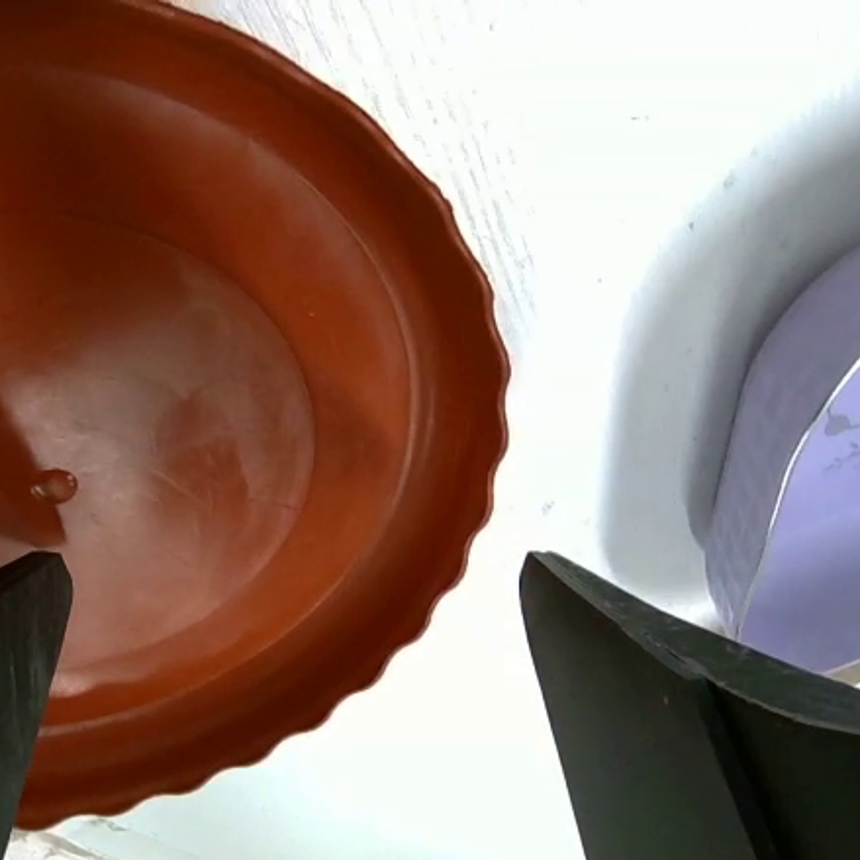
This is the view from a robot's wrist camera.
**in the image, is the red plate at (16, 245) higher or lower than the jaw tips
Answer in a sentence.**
In the image, the red plate at (16, 245) appears higher than the jaw tips.

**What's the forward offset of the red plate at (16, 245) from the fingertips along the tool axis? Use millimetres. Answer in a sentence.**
It's 22 mm.

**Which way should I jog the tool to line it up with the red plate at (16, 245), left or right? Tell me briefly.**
Left, judging by the image.

